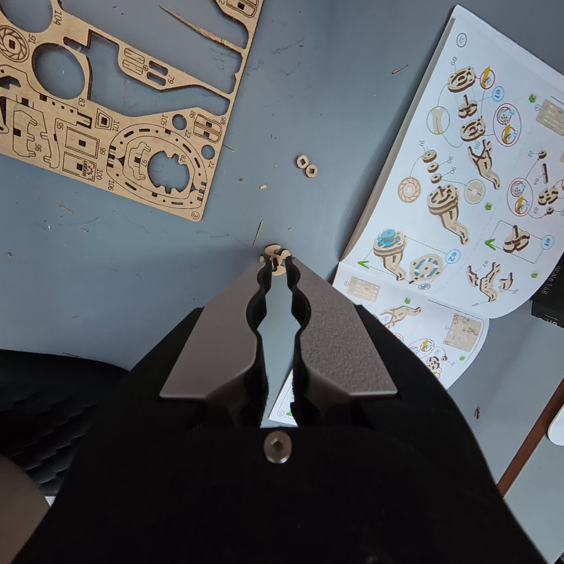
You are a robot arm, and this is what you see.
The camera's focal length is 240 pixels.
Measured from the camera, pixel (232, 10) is 5 inches away.
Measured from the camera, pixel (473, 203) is 6 inches away.
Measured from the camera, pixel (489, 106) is 6 inches away.
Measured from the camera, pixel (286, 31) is 5 inches away.
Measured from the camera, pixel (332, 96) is 5 inches away.
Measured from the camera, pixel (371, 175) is 6 inches away.
